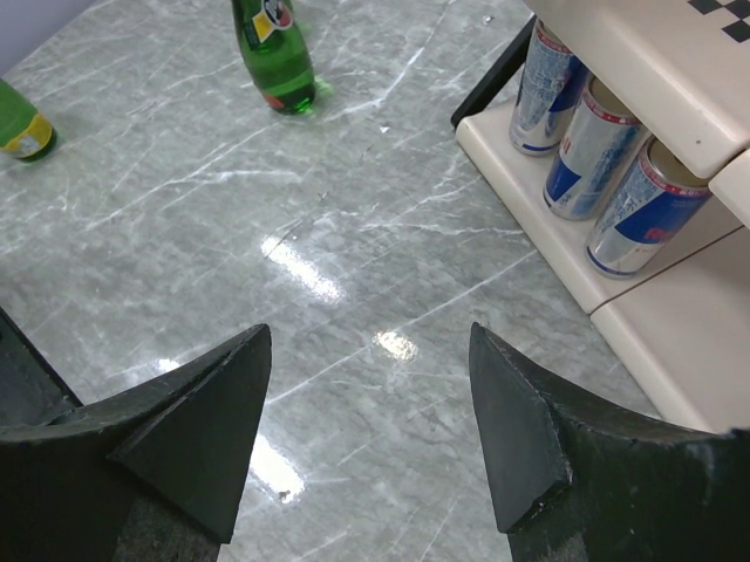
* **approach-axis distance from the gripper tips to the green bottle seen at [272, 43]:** 385 millimetres.
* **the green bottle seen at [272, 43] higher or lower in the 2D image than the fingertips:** Higher.
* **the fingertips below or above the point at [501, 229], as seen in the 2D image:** Below.
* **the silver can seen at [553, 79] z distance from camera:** 361 millimetres.
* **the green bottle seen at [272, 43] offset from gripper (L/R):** Left by 108 millimetres.
